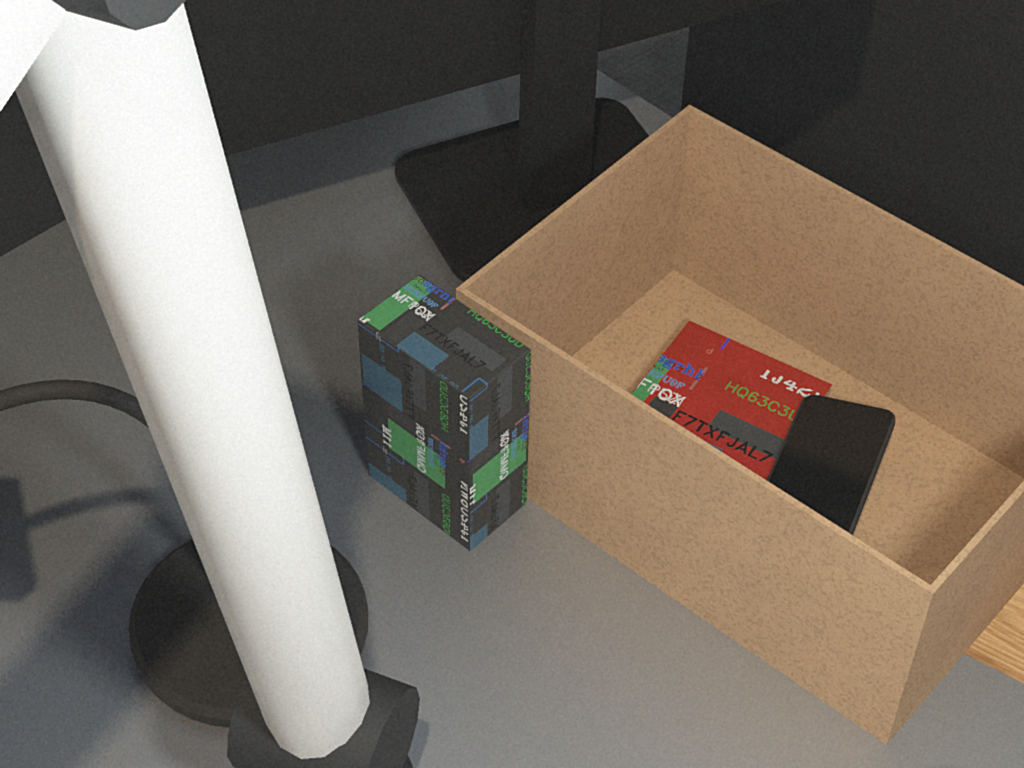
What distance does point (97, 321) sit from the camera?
1.49 meters

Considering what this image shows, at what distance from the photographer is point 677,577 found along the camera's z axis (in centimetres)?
129.5

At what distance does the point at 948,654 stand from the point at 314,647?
1.573ft

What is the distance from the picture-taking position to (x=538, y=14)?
1.41 metres

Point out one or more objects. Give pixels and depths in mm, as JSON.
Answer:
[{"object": "box", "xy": [445, 410], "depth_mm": 1247}]

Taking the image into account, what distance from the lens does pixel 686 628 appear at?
129.8cm

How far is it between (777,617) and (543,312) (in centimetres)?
29.5

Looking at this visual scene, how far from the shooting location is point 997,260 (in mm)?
1978

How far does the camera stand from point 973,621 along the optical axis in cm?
125.3

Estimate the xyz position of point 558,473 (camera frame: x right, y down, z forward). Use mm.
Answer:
(33, 63, 1323)

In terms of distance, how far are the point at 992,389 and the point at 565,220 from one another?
0.33 metres

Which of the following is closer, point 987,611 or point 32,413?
point 987,611

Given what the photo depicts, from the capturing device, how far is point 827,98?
203.8 cm

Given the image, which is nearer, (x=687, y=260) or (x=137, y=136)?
(x=137, y=136)

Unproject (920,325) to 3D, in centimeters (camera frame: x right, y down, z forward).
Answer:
(29.7, -4.3, 136.9)

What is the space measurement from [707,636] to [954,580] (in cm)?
21.1

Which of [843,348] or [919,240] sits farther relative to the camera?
[843,348]

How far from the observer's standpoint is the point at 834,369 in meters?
1.46
